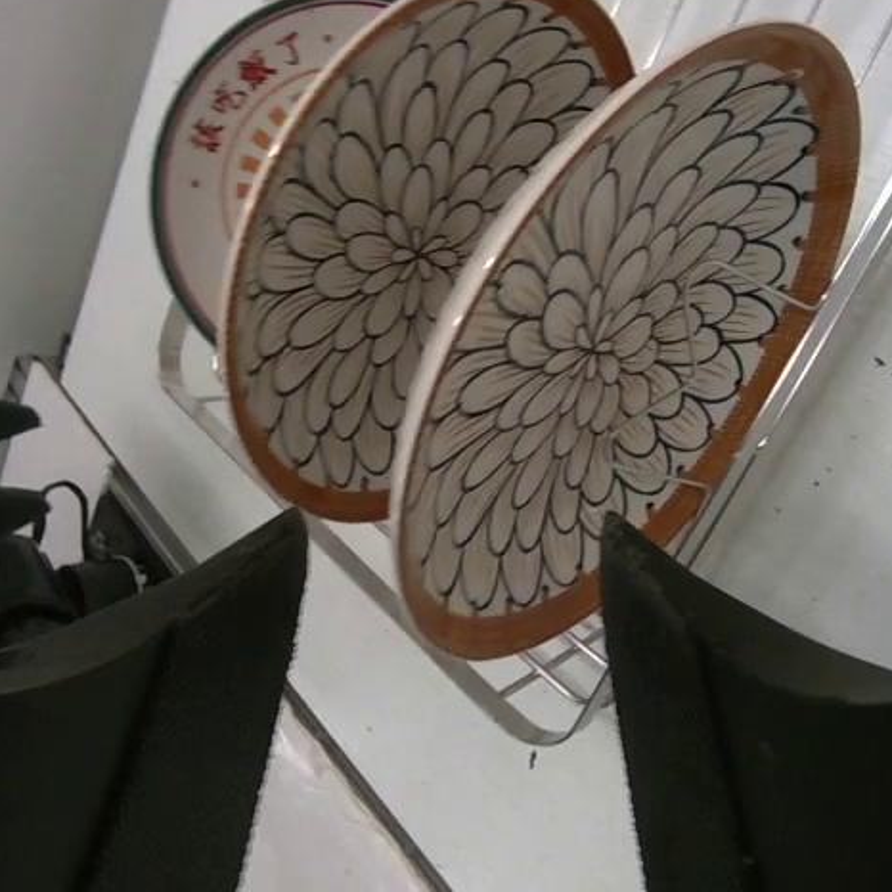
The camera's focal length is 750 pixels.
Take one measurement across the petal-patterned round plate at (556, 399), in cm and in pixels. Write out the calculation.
Actual size ≈ 19.4 cm
Edge pixels: (440, 643), (791, 25)
Apparent size = √((791 - 440)² + (643 - 25)²) = 711 px
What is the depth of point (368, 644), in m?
0.47
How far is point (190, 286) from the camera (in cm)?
29.9
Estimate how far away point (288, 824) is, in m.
0.51
